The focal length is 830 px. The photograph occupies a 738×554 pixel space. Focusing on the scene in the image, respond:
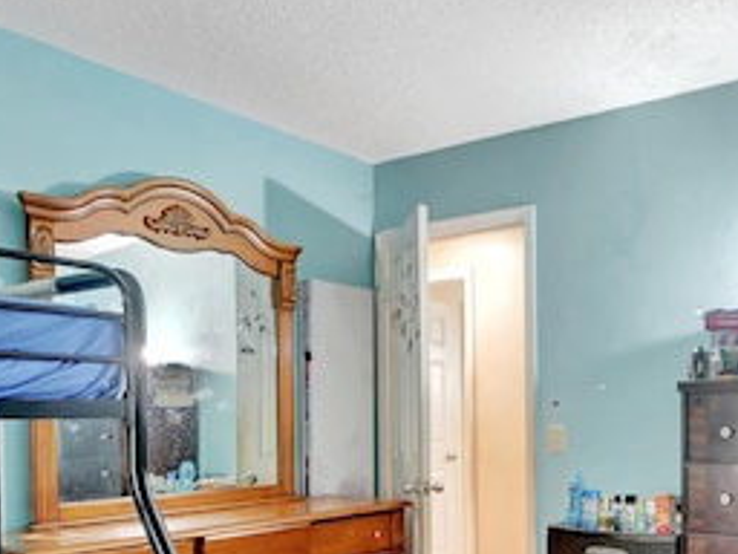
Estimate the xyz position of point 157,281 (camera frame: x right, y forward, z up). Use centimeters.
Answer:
(-80, 344, -4)

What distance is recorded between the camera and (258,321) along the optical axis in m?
3.77

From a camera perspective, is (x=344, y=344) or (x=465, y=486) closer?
(x=344, y=344)

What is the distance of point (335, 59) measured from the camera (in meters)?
3.20

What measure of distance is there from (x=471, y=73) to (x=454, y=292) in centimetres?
249

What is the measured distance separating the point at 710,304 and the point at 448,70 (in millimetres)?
1371

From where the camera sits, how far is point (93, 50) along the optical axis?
10.7 ft

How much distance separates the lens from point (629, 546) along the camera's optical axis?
2.84 meters

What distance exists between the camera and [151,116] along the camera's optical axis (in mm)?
3521

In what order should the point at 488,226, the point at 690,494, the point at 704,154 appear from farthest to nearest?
1. the point at 488,226
2. the point at 704,154
3. the point at 690,494

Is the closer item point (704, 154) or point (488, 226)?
point (704, 154)

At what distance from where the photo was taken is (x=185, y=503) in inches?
133

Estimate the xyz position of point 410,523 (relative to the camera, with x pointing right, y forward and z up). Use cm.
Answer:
(20, 360, -110)

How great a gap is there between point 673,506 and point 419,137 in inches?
81.1

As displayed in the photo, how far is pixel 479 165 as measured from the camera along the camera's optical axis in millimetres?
4012

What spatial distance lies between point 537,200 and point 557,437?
42.4 inches

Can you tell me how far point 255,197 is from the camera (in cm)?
387

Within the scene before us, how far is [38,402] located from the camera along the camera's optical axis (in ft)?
5.53

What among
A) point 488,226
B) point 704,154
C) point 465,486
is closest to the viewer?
point 704,154

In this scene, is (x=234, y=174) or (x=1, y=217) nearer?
(x=1, y=217)

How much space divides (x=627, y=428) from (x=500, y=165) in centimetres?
137

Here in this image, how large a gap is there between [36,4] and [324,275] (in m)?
1.68

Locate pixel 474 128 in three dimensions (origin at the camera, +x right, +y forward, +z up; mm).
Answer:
(508, 3889, 670)
